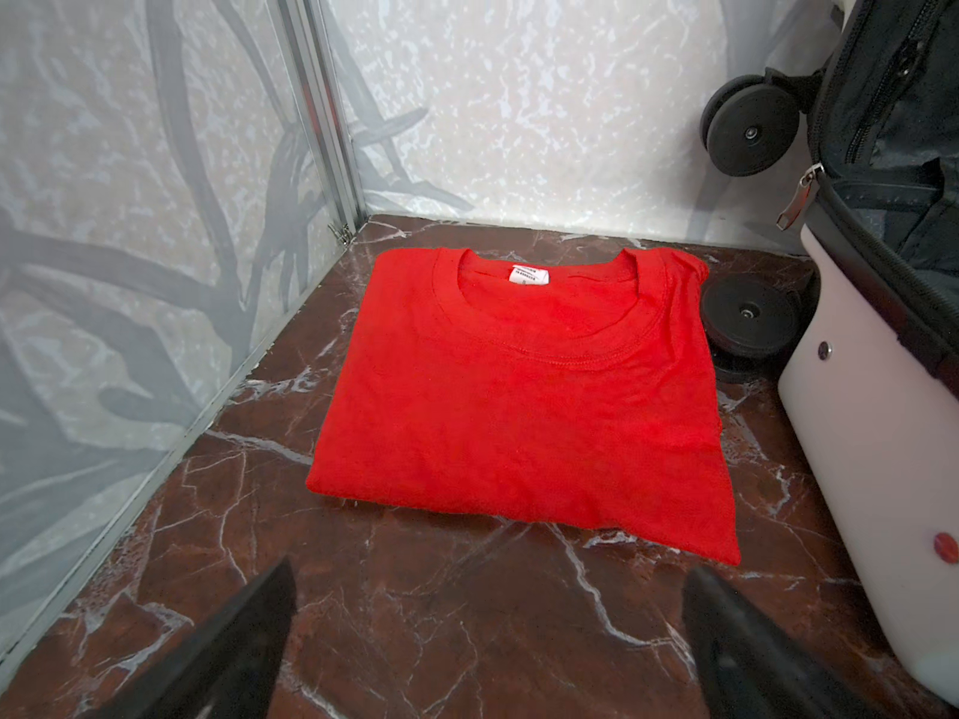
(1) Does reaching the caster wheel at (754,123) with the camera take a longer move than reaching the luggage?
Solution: Yes.
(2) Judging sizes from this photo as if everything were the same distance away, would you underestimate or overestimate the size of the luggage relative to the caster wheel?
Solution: Overestimate.
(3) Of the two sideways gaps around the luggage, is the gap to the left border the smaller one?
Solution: No.
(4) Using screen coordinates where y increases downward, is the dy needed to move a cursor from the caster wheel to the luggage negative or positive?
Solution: Positive.
